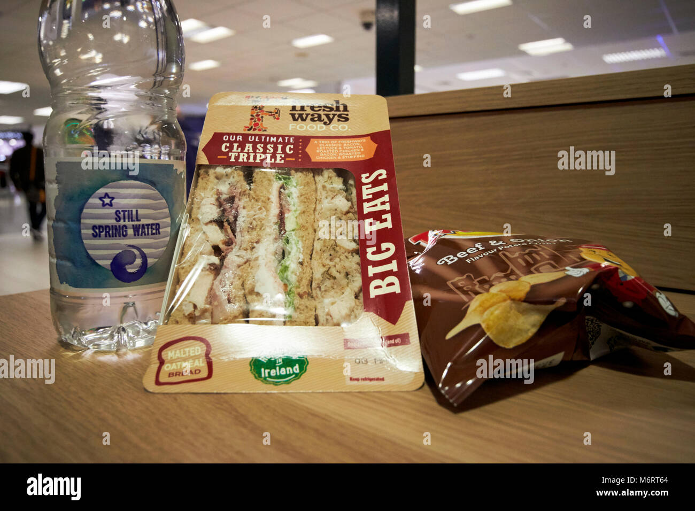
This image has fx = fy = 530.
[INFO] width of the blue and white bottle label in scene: 3.2 in
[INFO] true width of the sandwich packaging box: 6.8 in
